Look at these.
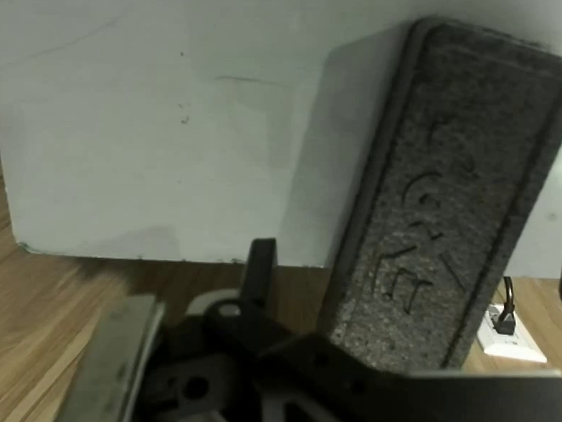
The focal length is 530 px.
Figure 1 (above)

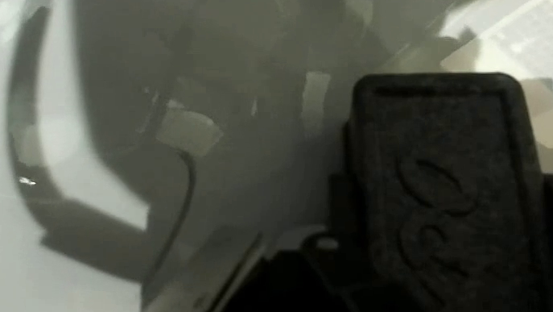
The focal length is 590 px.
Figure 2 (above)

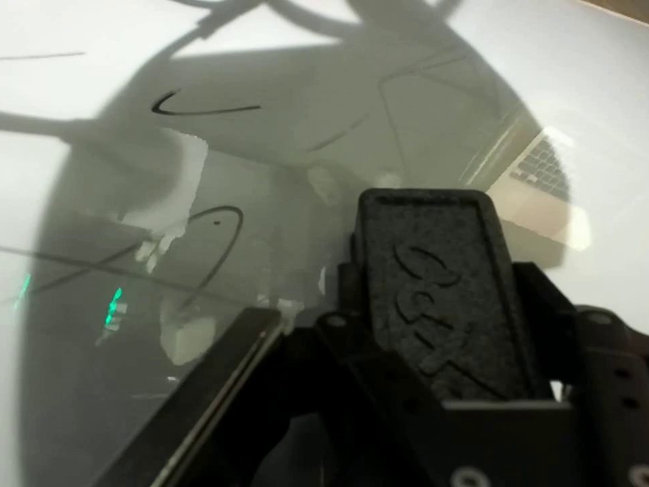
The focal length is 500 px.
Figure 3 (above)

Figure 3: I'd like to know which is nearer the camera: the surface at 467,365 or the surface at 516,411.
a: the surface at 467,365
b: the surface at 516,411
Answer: b
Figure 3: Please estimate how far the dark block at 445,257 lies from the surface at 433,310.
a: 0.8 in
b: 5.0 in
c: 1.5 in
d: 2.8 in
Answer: a
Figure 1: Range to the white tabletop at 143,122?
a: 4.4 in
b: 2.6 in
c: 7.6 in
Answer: c
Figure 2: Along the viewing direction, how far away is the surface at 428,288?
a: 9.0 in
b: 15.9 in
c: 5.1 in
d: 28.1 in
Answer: c
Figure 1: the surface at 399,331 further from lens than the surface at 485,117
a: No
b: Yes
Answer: b
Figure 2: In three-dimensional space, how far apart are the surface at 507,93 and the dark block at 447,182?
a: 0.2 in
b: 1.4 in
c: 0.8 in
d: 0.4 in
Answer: b
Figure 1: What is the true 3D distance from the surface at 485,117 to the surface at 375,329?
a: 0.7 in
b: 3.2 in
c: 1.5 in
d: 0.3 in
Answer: b
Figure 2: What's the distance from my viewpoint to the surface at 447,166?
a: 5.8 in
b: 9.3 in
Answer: a
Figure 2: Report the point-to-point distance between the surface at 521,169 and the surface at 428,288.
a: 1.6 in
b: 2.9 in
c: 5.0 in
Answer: a
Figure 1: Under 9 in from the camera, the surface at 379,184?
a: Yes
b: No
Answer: a
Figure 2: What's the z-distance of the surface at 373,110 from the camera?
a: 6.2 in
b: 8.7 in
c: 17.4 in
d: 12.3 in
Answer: a
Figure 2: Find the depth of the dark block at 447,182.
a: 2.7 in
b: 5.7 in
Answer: b
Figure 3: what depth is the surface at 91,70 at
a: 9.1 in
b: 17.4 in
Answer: a
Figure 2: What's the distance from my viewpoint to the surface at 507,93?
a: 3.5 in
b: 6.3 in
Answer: b
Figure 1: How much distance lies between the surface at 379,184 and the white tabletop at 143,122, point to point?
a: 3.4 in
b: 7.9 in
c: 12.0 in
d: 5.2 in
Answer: a
